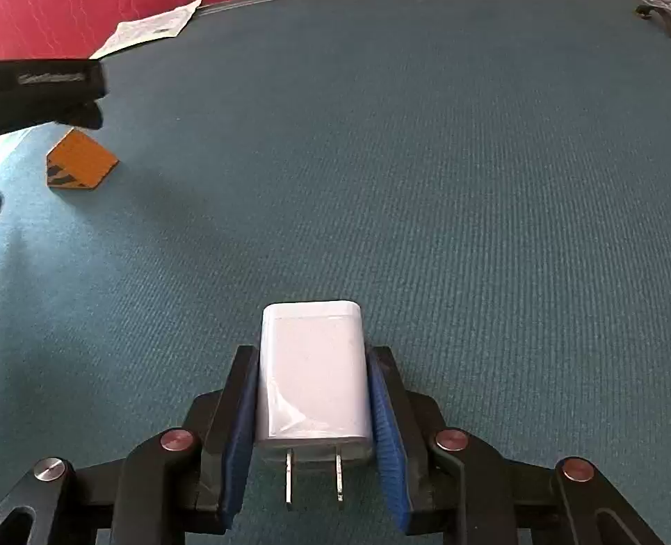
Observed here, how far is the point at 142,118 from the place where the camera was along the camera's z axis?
28.1 cm

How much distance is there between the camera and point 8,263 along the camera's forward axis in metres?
0.207

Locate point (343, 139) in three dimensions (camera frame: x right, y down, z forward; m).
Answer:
(0.005, -0.068, 0.211)

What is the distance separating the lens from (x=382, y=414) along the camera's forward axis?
0.311 feet

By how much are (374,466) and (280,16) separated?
15.73 inches

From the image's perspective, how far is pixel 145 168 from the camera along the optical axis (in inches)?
9.22

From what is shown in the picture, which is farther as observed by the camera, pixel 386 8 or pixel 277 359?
pixel 386 8

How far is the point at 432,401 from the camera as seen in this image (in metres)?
0.094

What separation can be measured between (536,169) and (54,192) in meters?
0.292

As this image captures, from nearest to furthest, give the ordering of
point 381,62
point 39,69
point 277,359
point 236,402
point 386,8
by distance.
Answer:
point 236,402 → point 277,359 → point 39,69 → point 381,62 → point 386,8

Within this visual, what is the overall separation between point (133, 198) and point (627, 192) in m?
0.249

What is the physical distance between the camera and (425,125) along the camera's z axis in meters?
0.207

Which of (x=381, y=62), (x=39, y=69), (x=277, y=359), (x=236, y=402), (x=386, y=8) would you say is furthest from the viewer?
(x=386, y=8)

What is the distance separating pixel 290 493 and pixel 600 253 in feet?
0.440

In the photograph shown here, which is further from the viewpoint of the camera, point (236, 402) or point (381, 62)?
point (381, 62)

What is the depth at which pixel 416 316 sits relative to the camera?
14.1cm

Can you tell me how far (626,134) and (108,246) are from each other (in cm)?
27.4

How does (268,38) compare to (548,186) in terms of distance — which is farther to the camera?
(268,38)

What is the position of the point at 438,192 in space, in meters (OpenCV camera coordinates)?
(0.044, -0.033, 0.176)

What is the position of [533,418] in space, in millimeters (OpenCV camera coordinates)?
(58, 43, 111)

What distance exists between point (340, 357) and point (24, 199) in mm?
277

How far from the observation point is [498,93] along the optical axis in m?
0.216

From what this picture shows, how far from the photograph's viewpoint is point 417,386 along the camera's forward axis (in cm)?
12.6
